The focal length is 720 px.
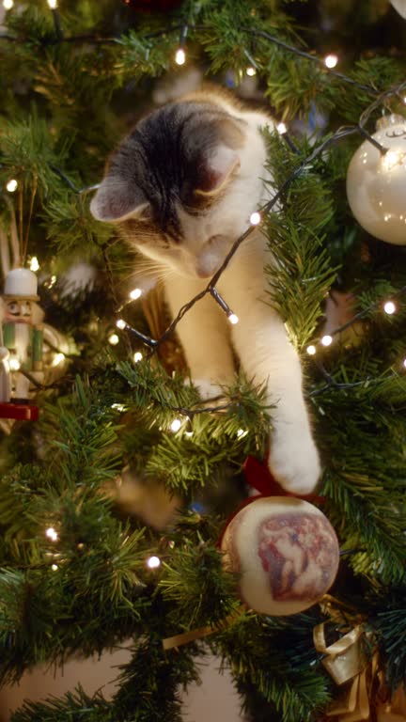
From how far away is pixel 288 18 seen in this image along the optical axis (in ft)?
2.49

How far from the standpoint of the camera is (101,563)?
0.50 metres

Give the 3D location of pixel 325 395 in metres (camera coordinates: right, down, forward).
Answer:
(0.11, 0.03, 0.64)

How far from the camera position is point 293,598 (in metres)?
0.52

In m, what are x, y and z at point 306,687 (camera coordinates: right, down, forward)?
(0.08, 0.26, 0.56)

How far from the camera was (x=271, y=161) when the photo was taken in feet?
1.86

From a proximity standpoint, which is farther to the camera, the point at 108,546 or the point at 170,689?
the point at 170,689

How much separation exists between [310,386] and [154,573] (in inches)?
8.3

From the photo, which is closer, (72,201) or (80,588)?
(80,588)

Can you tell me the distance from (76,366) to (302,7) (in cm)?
47

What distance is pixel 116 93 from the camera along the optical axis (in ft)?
2.63

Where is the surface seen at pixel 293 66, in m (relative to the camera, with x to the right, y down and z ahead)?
(0.09, -0.28, 0.67)

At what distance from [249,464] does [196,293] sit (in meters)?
0.18

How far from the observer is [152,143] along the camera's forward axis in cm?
65

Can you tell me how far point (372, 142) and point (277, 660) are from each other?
434 millimetres

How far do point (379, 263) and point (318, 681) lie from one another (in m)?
0.39

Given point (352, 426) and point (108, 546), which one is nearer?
point (108, 546)

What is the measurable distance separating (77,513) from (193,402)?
15 cm

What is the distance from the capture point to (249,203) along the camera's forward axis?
629mm

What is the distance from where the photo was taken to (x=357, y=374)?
26.9 inches

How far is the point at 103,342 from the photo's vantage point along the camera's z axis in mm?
681
